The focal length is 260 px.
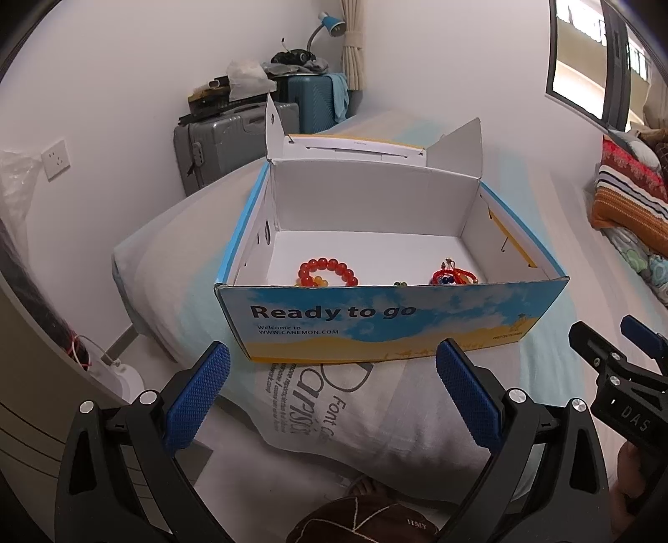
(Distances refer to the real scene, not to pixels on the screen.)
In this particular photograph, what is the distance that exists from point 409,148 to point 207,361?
0.62 meters

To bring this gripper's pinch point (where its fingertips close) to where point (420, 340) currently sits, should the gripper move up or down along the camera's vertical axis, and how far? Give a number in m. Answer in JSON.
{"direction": "down", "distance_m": 0.028}

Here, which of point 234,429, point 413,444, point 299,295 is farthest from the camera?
point 234,429

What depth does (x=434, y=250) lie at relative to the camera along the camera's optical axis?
15.40 inches

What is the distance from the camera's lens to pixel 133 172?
0.62 m

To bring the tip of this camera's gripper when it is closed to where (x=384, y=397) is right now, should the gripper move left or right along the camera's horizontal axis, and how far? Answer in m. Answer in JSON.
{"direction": "right", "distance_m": 0.054}

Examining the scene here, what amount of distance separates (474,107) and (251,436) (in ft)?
5.42

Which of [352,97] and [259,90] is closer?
[259,90]

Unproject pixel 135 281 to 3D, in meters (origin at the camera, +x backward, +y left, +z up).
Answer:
(-0.357, 0.350, -0.013)

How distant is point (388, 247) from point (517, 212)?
0.49 meters

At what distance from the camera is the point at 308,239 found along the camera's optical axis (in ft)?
1.28

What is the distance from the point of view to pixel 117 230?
639mm

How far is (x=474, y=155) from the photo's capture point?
14.19 inches

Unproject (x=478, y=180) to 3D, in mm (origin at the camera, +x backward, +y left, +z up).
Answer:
(-347, -236, 152)

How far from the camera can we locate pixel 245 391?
27.7 centimetres

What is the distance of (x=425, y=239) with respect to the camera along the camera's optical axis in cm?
41.2

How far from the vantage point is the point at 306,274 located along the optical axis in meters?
0.31

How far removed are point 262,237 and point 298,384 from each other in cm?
17.4

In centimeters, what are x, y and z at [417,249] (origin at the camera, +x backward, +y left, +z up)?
(-39.1, -13.5, 3.9)

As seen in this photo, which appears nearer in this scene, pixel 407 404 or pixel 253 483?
pixel 407 404

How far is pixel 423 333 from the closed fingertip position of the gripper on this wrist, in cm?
12.4

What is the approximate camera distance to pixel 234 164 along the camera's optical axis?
721mm

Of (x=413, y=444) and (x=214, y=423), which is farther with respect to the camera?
(x=214, y=423)

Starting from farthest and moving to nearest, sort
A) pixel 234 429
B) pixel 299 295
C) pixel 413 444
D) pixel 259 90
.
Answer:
1. pixel 259 90
2. pixel 234 429
3. pixel 413 444
4. pixel 299 295

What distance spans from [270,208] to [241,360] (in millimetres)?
212

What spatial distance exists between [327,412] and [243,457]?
1.906 feet

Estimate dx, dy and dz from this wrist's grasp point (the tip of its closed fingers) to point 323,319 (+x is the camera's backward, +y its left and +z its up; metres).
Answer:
(-0.063, 0.006, 0.001)
